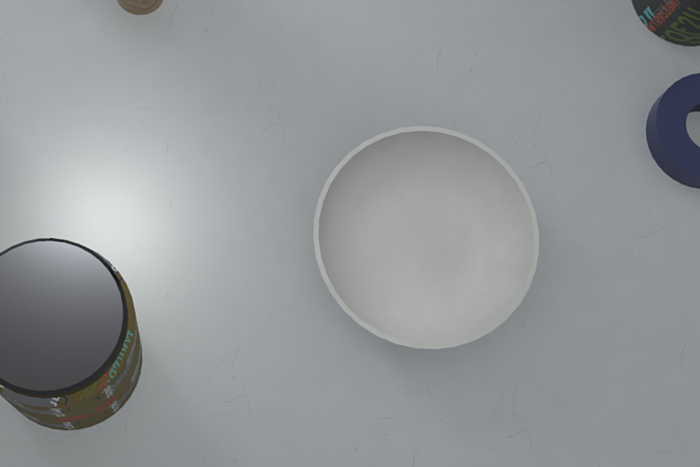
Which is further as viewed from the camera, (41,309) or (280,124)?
(280,124)

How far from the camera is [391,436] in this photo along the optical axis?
0.78 metres

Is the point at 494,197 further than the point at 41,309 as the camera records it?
Yes

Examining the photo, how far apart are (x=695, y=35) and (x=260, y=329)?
0.33 meters

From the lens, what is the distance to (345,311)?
0.76 meters

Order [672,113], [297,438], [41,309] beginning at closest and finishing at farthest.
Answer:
1. [41,309]
2. [297,438]
3. [672,113]

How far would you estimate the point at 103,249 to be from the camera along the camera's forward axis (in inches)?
30.88

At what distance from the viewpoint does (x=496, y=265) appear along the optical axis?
80.2cm

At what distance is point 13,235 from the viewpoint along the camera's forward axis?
78.0cm

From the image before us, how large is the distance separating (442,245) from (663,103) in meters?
0.17

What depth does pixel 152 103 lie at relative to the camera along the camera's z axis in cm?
80.9

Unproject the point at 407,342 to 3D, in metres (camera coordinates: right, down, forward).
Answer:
(0.033, 0.062, 0.763)

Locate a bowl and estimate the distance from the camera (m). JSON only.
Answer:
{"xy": [426, 237], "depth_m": 0.806}

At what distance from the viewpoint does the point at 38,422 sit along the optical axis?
73.0 cm

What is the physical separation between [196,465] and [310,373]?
84 millimetres

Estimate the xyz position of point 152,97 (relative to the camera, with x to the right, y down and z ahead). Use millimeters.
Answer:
(-120, -83, 810)

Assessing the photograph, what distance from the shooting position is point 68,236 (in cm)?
78.4

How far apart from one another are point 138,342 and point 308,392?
12.8 centimetres
